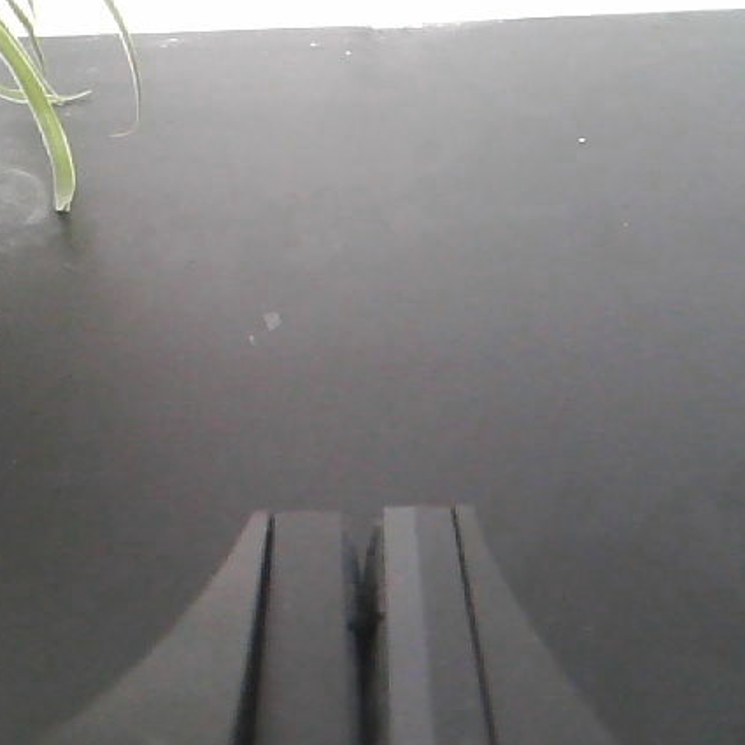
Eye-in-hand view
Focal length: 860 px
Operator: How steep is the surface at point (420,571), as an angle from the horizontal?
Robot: 12°
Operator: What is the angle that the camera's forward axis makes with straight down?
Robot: 52°
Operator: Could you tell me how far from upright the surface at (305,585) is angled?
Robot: 78°
